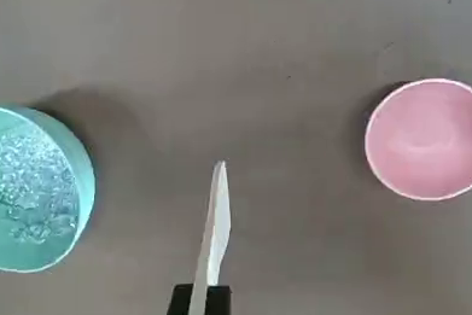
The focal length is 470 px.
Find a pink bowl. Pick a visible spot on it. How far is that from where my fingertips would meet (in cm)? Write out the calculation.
Where the fingertips would meet: pixel (205, 304), depth ≈ 15.6 cm
Pink bowl: pixel (435, 129), depth ≈ 47.1 cm
Forward = object depth - fingertip depth = 47.1 - 15.6 = 31.5 cm
Right of the fingertips ≈ 21.5 cm
Down from the fingertips ≈ -6.6 cm
Straight-line distance = √(forward² + right² + down²) = √(31.5² + 21.5² + (-6.6)²) = 38.7 cm
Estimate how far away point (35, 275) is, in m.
0.667
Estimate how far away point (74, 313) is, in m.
0.672
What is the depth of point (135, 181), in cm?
58.7
